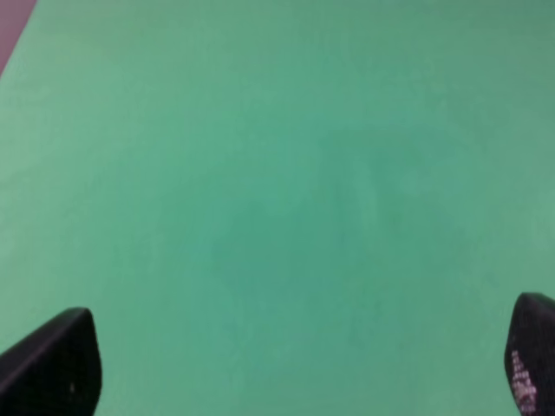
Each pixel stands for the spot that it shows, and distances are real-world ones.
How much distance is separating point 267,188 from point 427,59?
0.666 feet

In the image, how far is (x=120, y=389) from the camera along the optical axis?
32.5 centimetres

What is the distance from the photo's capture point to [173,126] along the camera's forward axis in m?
0.44

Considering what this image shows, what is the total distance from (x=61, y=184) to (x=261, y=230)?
6.19 inches

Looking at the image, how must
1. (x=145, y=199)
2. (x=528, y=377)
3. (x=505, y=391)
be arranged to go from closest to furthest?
(x=528, y=377) → (x=505, y=391) → (x=145, y=199)

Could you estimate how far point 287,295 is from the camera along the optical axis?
1.180ft

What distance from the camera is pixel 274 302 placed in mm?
356

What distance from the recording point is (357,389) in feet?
1.07

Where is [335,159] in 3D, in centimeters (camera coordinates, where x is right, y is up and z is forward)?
(4.7, 3.7, 42.1)

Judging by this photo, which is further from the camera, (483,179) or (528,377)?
(483,179)

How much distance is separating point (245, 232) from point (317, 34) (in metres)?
0.22

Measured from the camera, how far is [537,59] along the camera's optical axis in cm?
48.6

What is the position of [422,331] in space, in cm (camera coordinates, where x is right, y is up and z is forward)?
(9.6, -8.3, 34.8)

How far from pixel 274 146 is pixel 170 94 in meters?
0.10

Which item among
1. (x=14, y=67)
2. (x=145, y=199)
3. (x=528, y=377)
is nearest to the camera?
(x=528, y=377)

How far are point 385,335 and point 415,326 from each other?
2.2cm

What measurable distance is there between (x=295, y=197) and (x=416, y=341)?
13.4cm

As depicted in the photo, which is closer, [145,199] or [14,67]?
[145,199]

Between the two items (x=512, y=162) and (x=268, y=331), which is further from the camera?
(x=512, y=162)

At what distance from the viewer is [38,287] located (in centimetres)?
36.0

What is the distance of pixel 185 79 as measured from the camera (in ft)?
1.52

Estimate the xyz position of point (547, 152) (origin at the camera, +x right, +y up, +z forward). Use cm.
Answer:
(21.8, 4.2, 42.9)

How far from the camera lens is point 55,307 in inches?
13.87
